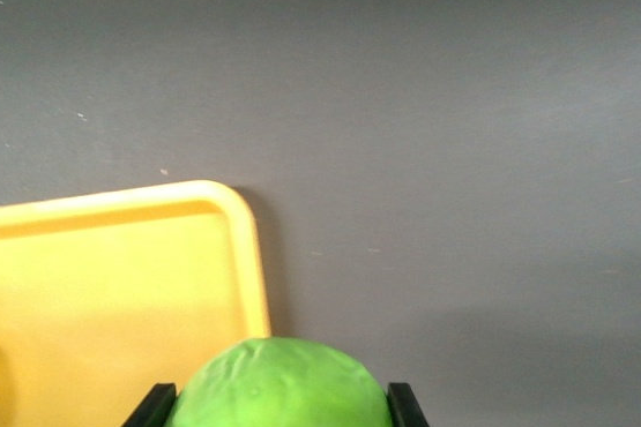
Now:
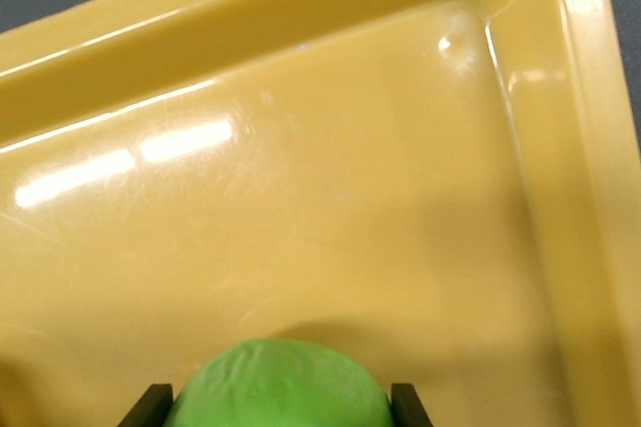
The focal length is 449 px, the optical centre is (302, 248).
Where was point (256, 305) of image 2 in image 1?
[116, 338]
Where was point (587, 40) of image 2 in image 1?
[247, 255]
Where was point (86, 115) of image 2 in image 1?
[47, 235]
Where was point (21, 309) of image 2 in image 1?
[3, 322]
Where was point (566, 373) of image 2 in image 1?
hidden
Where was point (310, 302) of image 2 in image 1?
[140, 341]
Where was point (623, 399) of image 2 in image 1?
hidden
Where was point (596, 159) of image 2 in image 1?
[248, 304]
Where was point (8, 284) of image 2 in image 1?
out of view
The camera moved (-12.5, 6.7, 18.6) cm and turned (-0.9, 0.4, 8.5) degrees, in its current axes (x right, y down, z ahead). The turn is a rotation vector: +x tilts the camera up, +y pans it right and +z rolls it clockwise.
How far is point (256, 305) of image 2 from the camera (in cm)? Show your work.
Match in image 1: (116, 338)
Lens distortion: small
With the camera's turn undone = (116, 338) rotated by (0.9, -0.4, -8.5) degrees = (128, 358)
Disparity in x = 128 − 256 = -128 px
Pixels from centre = 128 − 302 = -174 px
Depth = (focal length × move right − pixels from centre × move ahead) ÷ disparity = (449 × (-12.5) − (-174) × 18.6) ÷ (-128) = (-5612.5 − (-3236.4)) ÷ (-128) = -2376.1 ÷ (-128) = 18.6 cm
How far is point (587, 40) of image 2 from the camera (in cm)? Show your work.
Match in image 1: (247, 255)
Lens distortion: small
With the camera's turn undone = (247, 255) rotated by (0.9, -0.4, -8.5) degrees = (245, 256)
Disparity in x = 245 − 587 = -342 px
Pixels from centre = 245 − 302 = -57 px
Depth = (focal length × move right − pixels from centre × move ahead) ÷ disparity = (449 × (-12.5) − (-57) × 18.6) ÷ (-342) = (-5612.5 − (-1060.2)) ÷ (-342) = -4552.3 ÷ (-342) = 13.3 cm
